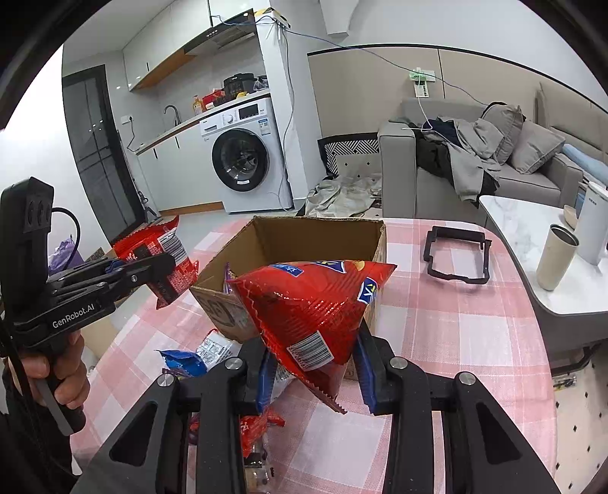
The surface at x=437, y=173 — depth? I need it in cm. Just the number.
97.6
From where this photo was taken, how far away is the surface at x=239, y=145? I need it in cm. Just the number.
147.8
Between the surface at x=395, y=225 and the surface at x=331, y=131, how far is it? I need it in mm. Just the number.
1745
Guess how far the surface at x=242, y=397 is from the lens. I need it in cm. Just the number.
6.4
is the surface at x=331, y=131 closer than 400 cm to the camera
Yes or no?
Yes.
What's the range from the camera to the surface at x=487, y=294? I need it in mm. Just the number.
259
